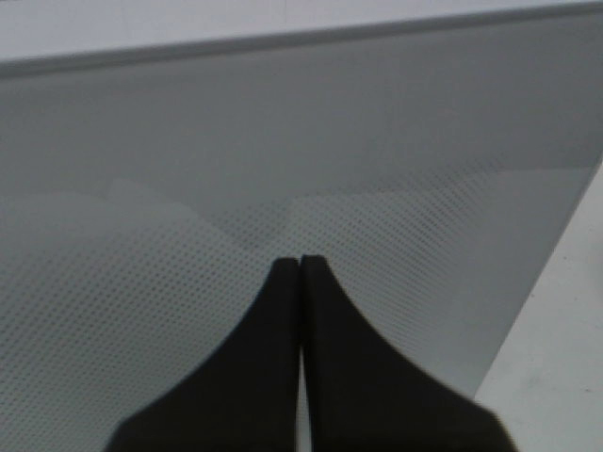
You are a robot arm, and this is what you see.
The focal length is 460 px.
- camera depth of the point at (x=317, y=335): 83 mm
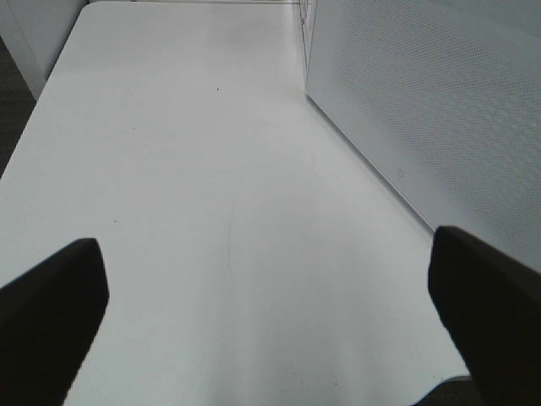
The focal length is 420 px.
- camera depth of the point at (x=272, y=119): 524 mm
